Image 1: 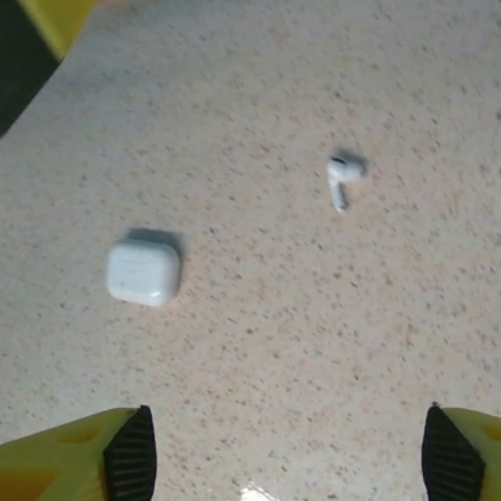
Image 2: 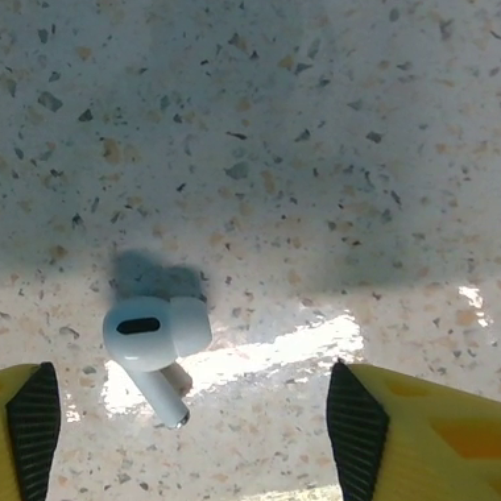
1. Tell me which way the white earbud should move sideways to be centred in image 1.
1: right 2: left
2: left
